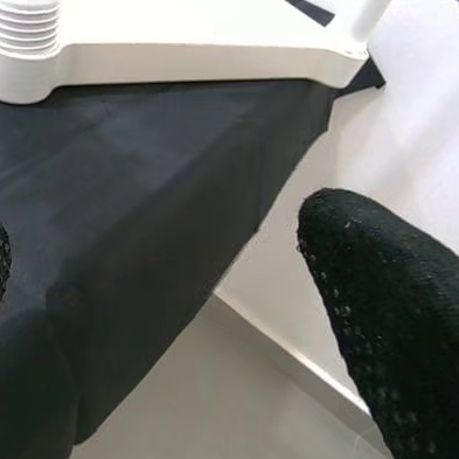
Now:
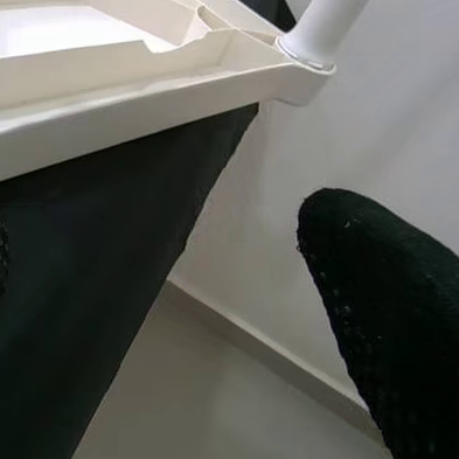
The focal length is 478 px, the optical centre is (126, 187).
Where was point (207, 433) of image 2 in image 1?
out of view
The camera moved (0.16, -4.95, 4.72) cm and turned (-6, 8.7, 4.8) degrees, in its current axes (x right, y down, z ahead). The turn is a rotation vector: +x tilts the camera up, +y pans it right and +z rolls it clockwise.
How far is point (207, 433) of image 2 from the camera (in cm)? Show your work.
Match in image 1: out of view, so can't triangulate
Estimated depth ≈ 85.4 cm
